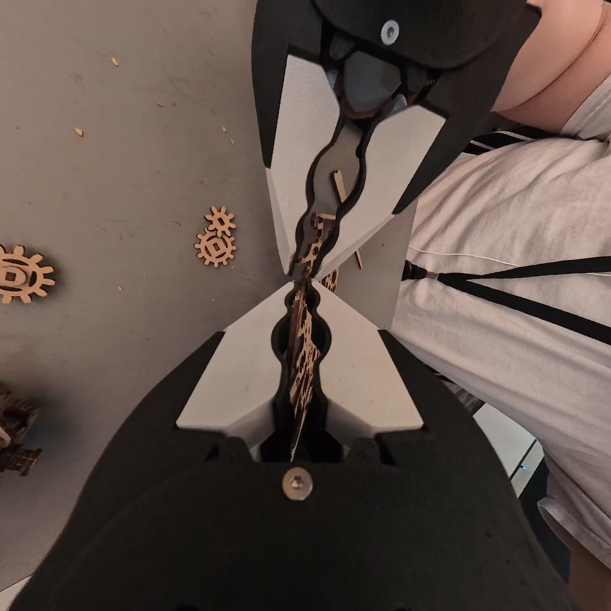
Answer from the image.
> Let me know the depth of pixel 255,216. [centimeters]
19.8
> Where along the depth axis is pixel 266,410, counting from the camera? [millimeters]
69
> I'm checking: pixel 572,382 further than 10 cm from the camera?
yes
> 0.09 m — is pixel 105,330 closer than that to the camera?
no
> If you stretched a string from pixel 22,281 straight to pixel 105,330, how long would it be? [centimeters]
4.8
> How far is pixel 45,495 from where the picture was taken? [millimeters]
175
